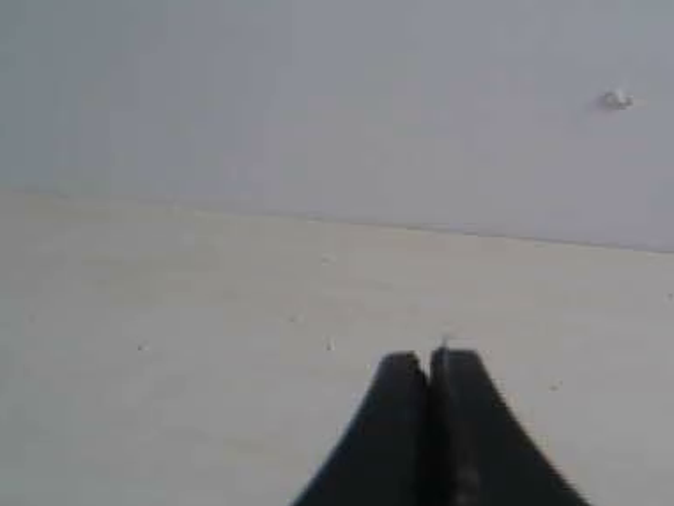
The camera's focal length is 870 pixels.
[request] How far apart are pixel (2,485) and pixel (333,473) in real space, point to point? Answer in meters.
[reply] About 0.400 meters, straight-line.
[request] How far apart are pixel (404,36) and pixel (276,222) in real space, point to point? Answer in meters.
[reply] About 0.190 meters, straight-line.
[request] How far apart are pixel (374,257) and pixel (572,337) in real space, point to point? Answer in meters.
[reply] About 0.167 meters, straight-line.
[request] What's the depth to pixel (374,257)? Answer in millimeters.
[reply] Looks like 669 millimeters.
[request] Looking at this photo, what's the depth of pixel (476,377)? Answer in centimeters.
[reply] The depth is 10.5 centimeters.
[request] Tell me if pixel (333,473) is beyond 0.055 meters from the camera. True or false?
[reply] true
